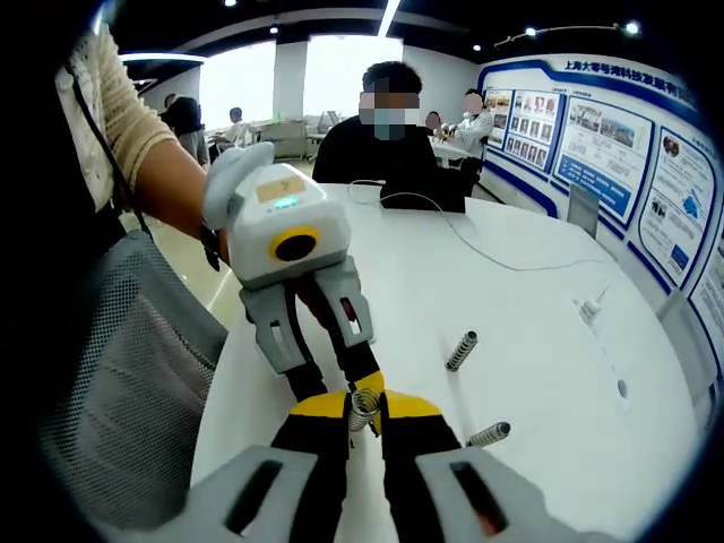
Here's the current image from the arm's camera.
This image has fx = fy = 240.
How far is the spring seen at x=362, y=403 from me, looking through this camera in centimetres? Answer in JSON.
Answer:
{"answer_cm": 11.4}
How far is the surface at x=244, y=119 from me, looking through this camera in centimetres? Answer in JSON.
Answer:
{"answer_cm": 325.3}
How far is the surface at x=353, y=453 from me, looking through this camera in centimetres? Answer in JSON.
Answer:
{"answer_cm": 16.7}
How far is the surface at x=308, y=84 from me, looking through this camera in centimetres? Answer in JSON.
Answer:
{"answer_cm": 304.2}
How far is the surface at x=499, y=363 from me, looking through this camera in centimetres? Answer in JSON.
Answer:
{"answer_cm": 24.6}
How far is the surface at x=273, y=136 from me, looking through this camera in centimetres? Answer in JSON.
Answer:
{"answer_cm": 356.8}
